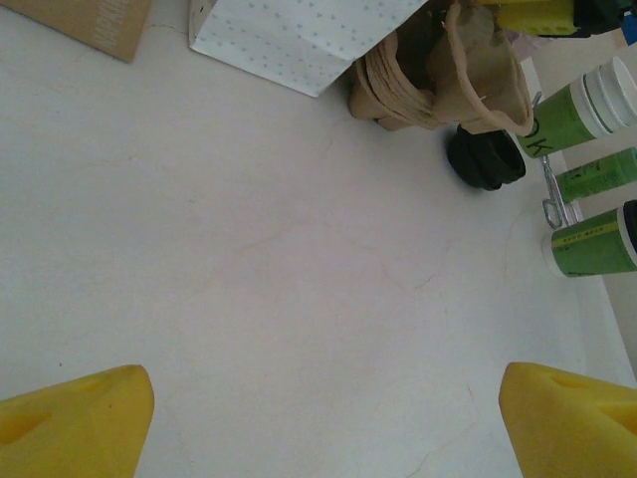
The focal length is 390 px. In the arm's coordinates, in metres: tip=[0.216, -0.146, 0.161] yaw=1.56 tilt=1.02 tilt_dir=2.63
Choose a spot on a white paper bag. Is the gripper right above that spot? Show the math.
White paper bag: at (297, 44)
Where the gripper would land: (152, 394)
Offset right in the picture ≈ 0.051 m
Offset up in the picture ≈ 0.233 m
Picture right, in the arm's axes = (cos(yaw), sin(yaw)) = (cos(1.56), sin(1.56)) = (0.011, 1.000)
Picture up, in the arm's axes = (-sin(yaw), cos(yaw)) = (-1.000, 0.011)
Move = offset right × picture right + offset up × picture up = 0.051 × (0.011, 1.000) + 0.233 × (-1.000, 0.011) = (-0.232, 0.054) m
Target = tip + move = (0.216, -0.146) + (-0.232, 0.054) = (-0.016, -0.092) m
Distance to move = √((-0.232)² + 0.054²) = 0.238 m
Lined up (within 0.02 m)? 0.238 ≥ 0.02, so no
